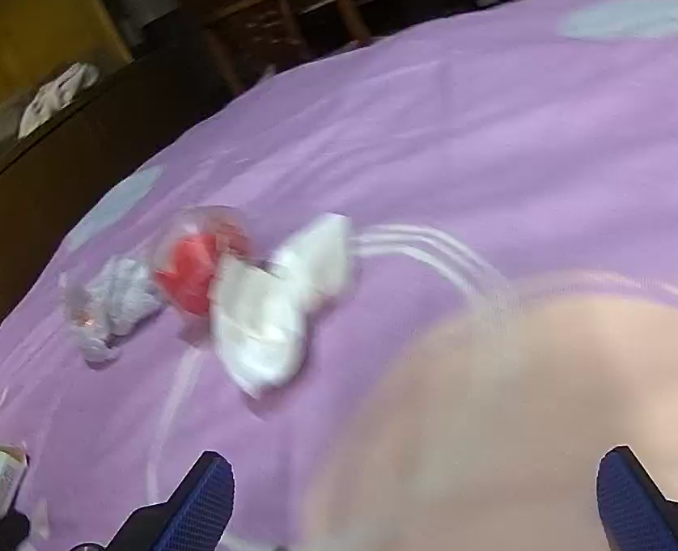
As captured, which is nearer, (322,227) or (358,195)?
(322,227)

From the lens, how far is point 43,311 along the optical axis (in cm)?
41.3

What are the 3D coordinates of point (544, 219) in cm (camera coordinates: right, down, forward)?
(8.2, -2.4, 18.9)

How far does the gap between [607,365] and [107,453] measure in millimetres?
213

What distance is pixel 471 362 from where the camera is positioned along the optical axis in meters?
0.15

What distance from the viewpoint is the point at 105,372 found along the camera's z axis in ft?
0.87

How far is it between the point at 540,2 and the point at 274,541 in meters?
0.58

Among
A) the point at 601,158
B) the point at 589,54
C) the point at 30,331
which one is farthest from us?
the point at 30,331

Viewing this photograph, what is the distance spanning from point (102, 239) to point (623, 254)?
0.48m

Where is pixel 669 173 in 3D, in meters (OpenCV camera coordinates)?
(0.139, -0.047, 0.176)

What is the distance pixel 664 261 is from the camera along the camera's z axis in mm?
145

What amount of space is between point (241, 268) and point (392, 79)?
281 mm

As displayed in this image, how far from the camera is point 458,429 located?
138mm

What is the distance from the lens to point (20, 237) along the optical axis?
25.10 inches

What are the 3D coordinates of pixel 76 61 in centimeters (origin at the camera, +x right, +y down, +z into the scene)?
(-83.7, -67.1, 129.7)

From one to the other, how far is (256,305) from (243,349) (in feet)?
0.06

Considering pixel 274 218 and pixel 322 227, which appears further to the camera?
pixel 274 218

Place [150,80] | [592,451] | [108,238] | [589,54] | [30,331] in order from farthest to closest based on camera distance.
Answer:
[150,80], [108,238], [30,331], [589,54], [592,451]

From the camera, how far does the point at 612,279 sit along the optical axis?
150mm

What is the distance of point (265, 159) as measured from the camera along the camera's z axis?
0.39m

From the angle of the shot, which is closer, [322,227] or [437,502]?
[437,502]

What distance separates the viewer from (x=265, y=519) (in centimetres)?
14.4

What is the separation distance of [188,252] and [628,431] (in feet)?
0.61
